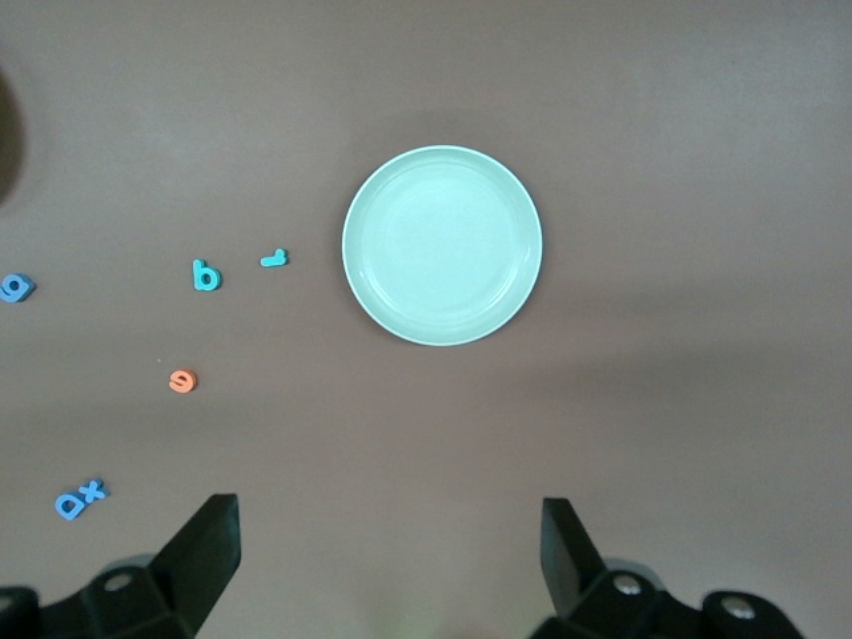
[request] How wide is the mint green plate, so I know how far to open the claw?
[reply] roughly 197mm
[request] How far does the camera sit from the mint green plate?
[reply] It's about 527mm away.
